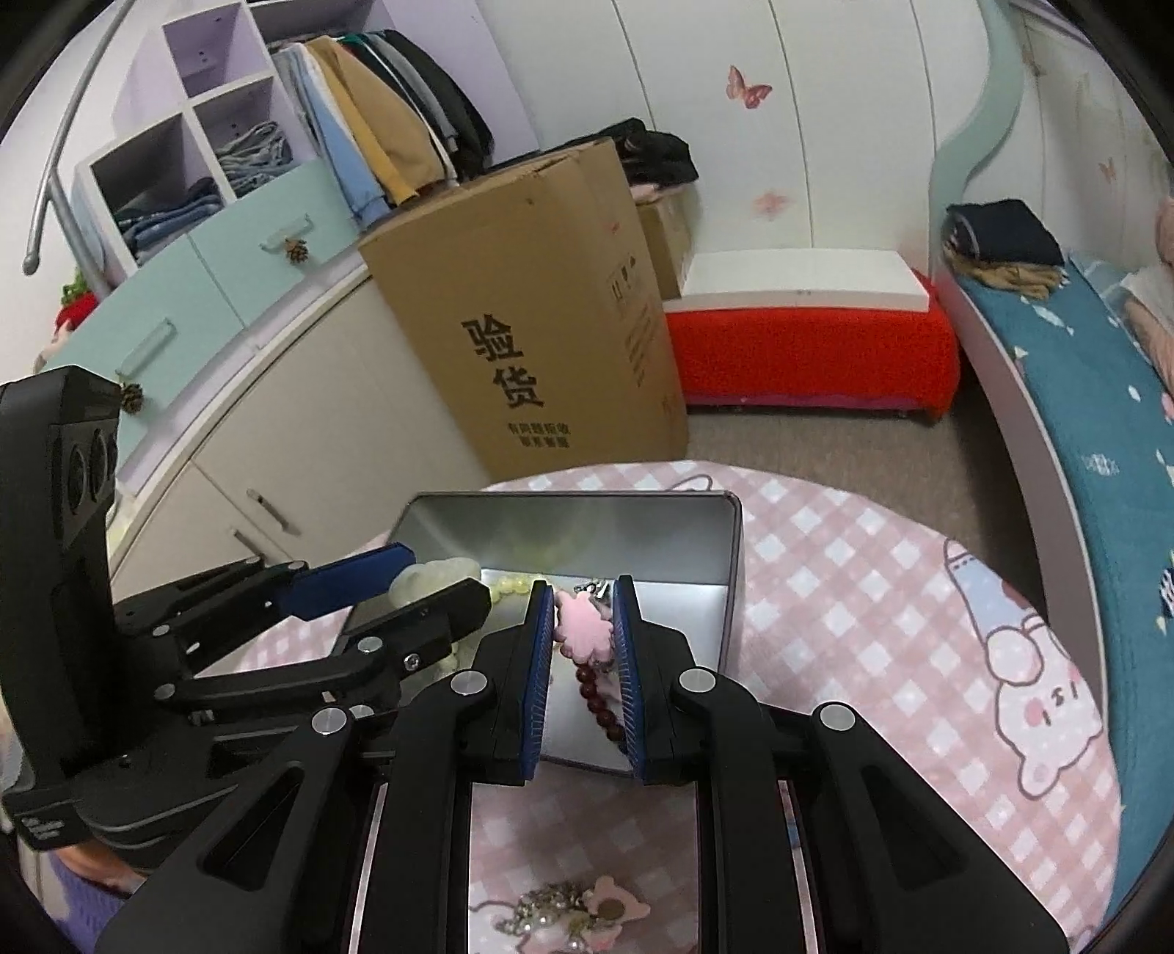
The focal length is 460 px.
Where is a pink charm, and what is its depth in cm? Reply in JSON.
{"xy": [585, 634], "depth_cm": 11.8}
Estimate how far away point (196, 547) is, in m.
0.522
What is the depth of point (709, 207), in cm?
110.0
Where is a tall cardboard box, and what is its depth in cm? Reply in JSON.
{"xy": [519, 282], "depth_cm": 69.3}
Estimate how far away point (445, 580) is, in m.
0.163
